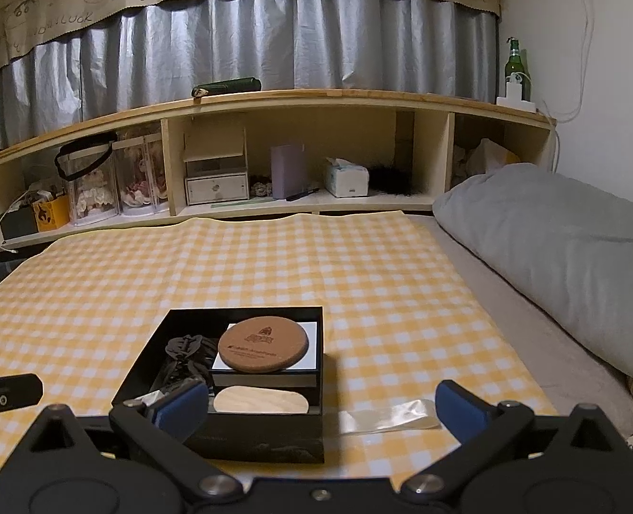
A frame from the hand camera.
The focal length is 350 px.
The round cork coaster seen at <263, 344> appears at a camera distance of 361mm.
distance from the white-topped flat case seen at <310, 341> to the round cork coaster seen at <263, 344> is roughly 52mm
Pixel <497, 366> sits 386mm from the camera.
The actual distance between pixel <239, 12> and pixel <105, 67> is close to 488mm.
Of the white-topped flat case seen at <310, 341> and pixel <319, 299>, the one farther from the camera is pixel <319, 299>.
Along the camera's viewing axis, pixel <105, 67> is 924mm out.
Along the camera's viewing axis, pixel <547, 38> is 739mm out.
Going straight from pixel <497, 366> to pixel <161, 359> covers 410mm.
